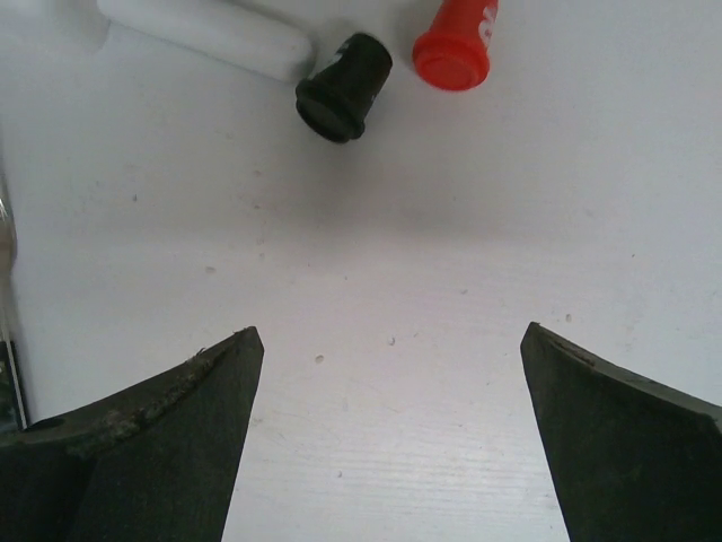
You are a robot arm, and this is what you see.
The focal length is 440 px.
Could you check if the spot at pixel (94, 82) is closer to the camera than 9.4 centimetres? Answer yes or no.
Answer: no
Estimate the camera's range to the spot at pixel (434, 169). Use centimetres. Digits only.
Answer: 22.5
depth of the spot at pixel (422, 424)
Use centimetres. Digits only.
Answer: 23.5
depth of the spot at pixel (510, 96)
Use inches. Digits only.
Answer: 8.8
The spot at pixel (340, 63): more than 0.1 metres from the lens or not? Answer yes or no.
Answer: yes
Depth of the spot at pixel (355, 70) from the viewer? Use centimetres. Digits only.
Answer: 19.3
